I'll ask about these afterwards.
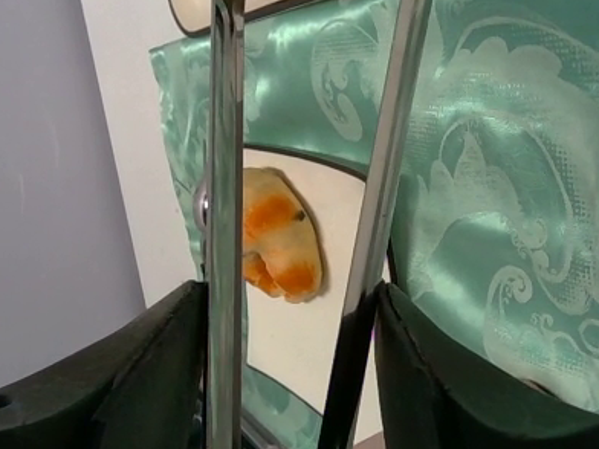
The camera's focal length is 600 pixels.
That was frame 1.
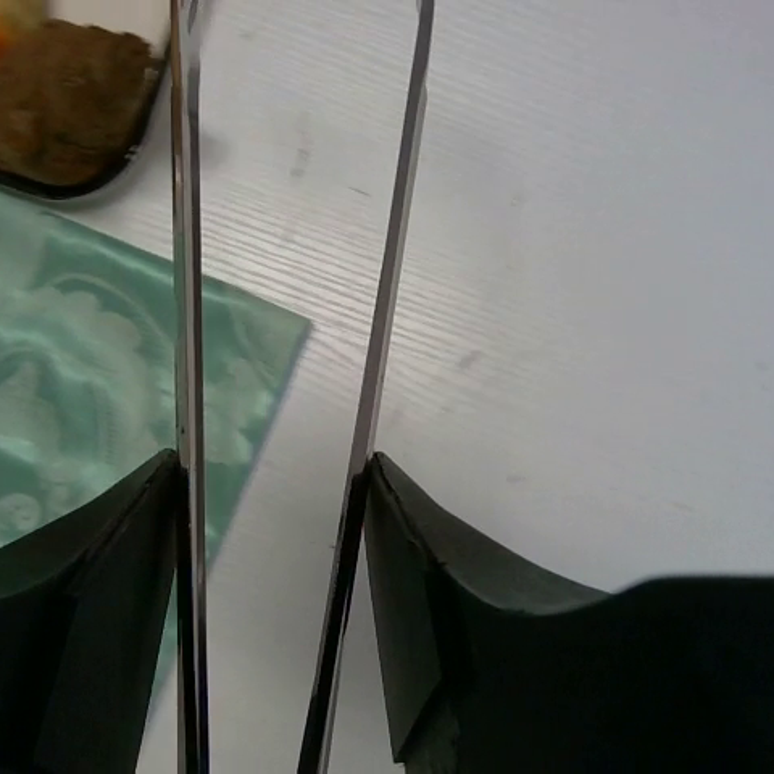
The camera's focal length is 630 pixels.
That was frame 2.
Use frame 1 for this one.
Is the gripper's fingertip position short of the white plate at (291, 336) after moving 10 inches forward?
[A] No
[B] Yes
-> A
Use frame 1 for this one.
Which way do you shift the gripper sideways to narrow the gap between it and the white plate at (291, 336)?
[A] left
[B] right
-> A
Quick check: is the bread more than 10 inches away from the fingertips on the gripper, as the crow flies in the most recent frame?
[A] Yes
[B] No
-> B
